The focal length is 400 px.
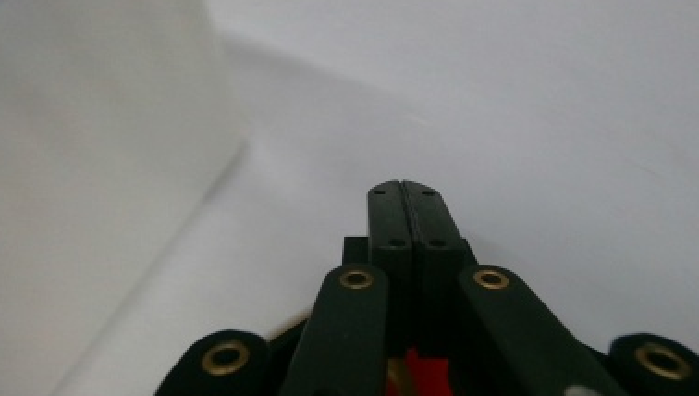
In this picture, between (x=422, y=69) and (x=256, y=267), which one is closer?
(x=256, y=267)

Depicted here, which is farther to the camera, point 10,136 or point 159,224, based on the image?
point 159,224

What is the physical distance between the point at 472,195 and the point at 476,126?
0.108 feet

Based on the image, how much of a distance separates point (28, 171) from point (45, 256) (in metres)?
0.023

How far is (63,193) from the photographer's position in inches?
3.67

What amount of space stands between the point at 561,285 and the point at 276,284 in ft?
0.309

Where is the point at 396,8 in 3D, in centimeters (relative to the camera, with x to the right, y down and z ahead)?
(2.5, -9.8, 20.7)

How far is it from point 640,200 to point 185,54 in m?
0.158

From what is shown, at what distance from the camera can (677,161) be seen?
0.485 feet

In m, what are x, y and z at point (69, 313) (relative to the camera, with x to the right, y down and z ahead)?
(-0.077, 0.032, 0.112)

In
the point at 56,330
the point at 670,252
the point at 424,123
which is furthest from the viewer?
the point at 424,123

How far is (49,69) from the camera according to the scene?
0.261ft

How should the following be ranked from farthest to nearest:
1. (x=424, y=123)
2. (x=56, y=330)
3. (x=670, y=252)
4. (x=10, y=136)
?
(x=424, y=123) > (x=670, y=252) > (x=56, y=330) > (x=10, y=136)

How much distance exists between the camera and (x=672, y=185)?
0.469 ft

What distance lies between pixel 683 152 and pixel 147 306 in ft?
0.671

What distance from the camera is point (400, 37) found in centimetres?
19.5

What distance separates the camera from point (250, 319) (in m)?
0.130

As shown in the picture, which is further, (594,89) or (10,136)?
(594,89)

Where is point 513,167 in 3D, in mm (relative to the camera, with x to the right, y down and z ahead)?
(63, -12, 152)

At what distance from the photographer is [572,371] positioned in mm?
51

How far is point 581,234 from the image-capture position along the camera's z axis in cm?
13.6

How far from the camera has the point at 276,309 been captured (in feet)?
0.431

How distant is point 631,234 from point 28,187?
172mm
